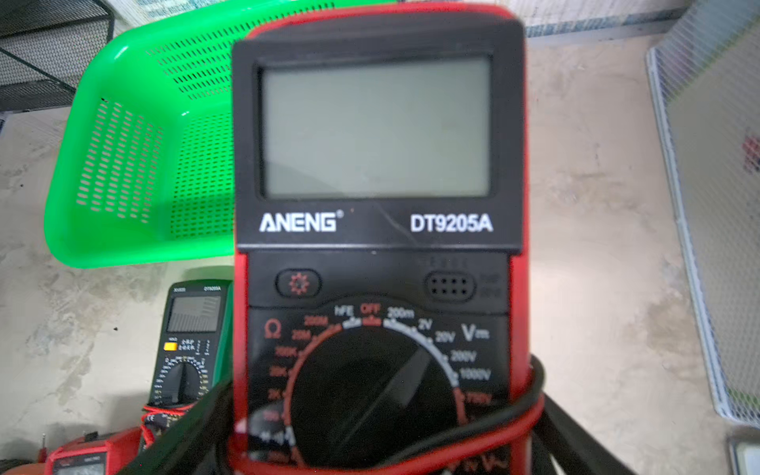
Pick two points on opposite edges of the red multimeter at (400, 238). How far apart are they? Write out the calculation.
Actual size ≈ 7.0 cm
Endpoints: (236, 237), (527, 239)
Size in the image = √((527 - 236)² + (239 - 237)²) = 291 px
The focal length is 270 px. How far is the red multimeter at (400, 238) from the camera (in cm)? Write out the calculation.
Distance from the camera = focal length · actual size / size in the image = 270 · 7.0 / 291 = 6.5 cm
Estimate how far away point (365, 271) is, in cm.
6.5
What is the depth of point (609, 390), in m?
0.24
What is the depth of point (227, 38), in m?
0.32
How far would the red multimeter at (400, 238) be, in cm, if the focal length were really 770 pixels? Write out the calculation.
Distance from the camera = focal length · actual size / size in the image = 770 · 7.0 / 291 = 18.5 cm
